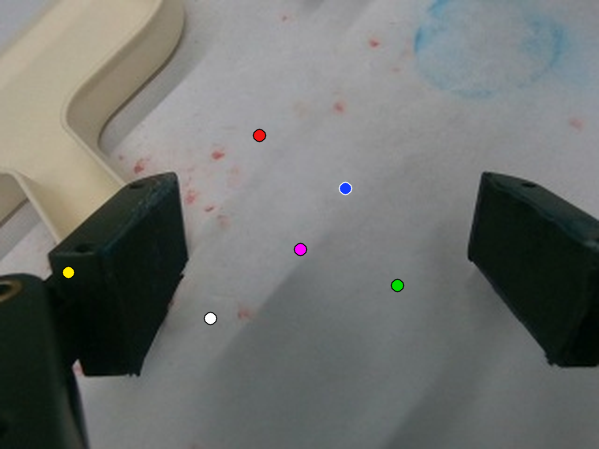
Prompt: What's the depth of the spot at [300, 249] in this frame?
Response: 12.0 cm

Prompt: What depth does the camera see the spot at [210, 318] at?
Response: 11.9 cm

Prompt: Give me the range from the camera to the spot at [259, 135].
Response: 14.1 cm

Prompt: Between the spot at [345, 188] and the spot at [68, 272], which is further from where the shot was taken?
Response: the spot at [345, 188]

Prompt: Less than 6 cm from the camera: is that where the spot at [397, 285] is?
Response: no

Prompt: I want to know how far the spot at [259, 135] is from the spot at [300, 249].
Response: 4.6 cm

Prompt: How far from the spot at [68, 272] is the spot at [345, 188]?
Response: 7.9 cm

